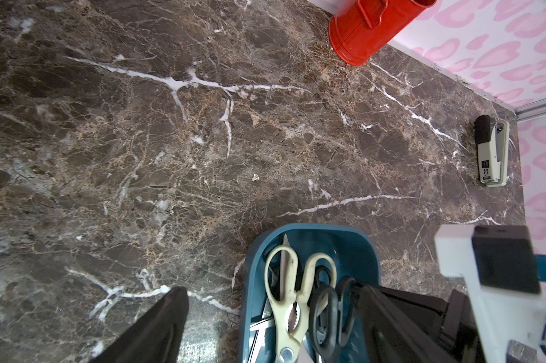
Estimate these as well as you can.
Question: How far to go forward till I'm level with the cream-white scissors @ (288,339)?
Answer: 69 millimeters

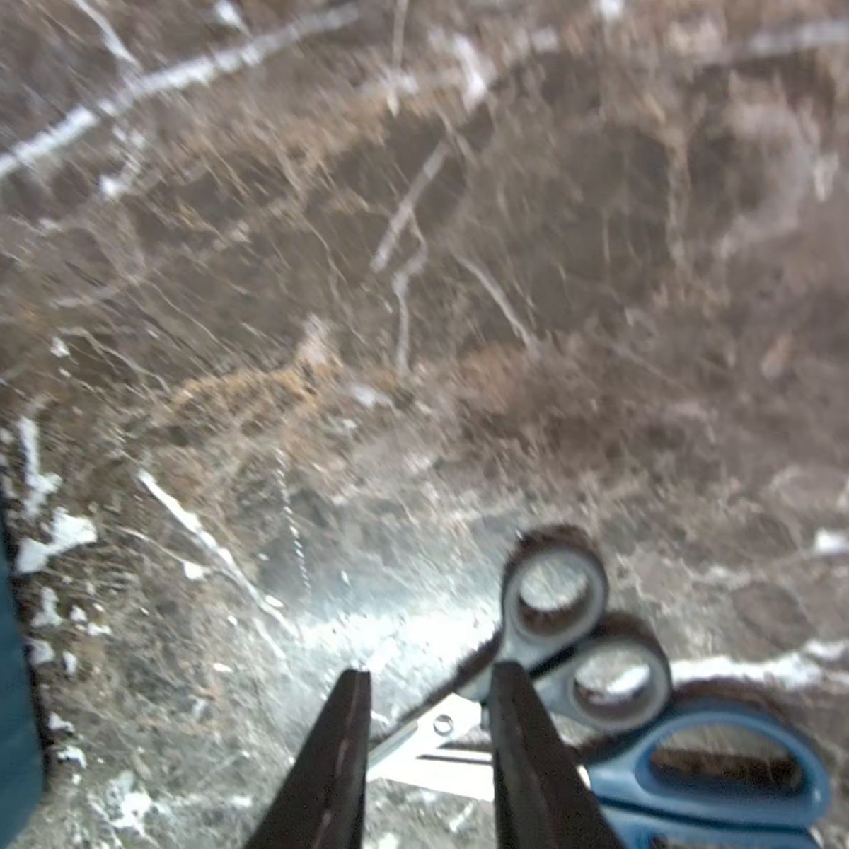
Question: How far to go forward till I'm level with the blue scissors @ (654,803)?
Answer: 24 millimeters

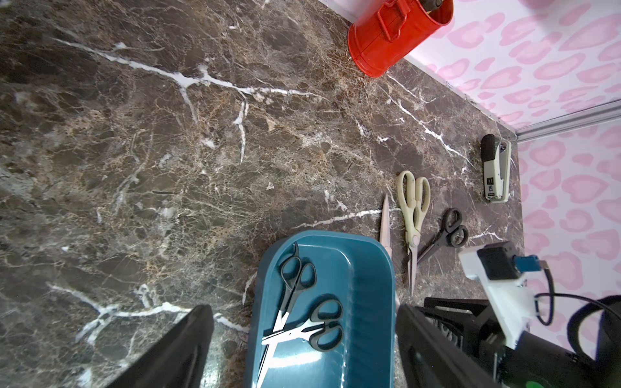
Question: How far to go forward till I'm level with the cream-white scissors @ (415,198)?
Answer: 275 millimeters

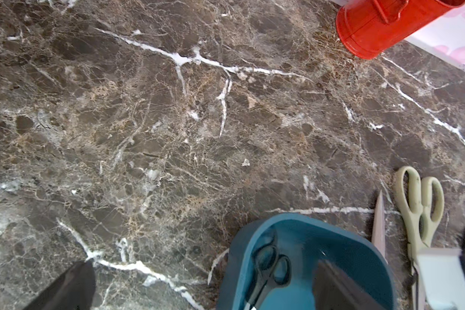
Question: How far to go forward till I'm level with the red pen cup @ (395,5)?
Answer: 280 millimeters

